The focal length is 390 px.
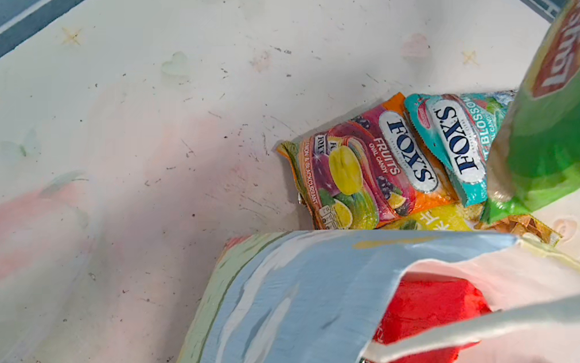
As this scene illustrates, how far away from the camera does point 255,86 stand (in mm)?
479

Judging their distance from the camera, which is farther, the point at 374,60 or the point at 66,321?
the point at 374,60

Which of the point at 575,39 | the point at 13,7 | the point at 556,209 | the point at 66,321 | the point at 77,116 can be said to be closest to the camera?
the point at 575,39

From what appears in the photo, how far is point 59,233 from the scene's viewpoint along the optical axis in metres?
0.403

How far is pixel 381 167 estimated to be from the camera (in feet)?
1.263

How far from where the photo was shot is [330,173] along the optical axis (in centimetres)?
38.7

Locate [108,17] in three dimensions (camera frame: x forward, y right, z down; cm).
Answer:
(51.5, -22.3, -18.3)

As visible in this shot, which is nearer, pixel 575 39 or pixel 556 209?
pixel 575 39

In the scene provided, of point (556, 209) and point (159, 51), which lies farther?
point (159, 51)

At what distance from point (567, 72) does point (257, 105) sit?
0.329m

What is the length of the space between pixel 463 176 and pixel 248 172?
221mm

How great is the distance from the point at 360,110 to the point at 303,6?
0.155 metres

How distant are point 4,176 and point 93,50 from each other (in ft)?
0.561

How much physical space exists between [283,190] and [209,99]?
5.40 inches

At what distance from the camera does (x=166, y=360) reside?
13.89 inches

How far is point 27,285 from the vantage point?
380mm

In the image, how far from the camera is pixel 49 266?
388 millimetres

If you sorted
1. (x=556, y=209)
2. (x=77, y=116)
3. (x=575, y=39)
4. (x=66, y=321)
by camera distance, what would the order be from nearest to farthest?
1. (x=575, y=39)
2. (x=66, y=321)
3. (x=556, y=209)
4. (x=77, y=116)

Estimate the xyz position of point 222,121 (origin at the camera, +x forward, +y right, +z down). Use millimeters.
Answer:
(459, -77, -60)

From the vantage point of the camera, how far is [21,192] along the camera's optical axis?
42.1cm

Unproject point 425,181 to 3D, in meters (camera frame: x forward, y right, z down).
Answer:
(0.381, 0.134, 0.003)

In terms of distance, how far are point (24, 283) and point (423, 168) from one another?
0.414m

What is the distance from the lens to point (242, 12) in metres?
0.522
